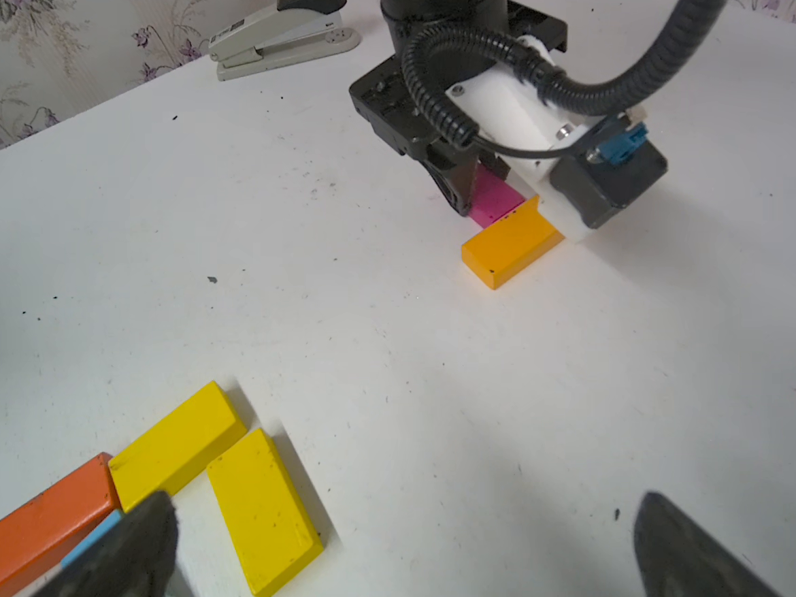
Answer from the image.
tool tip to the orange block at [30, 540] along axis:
70 mm
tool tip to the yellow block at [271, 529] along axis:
65 mm
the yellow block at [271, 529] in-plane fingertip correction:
left: 54 mm and down: 99 mm
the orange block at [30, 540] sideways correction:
left: 169 mm
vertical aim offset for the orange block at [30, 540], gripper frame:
down: 116 mm
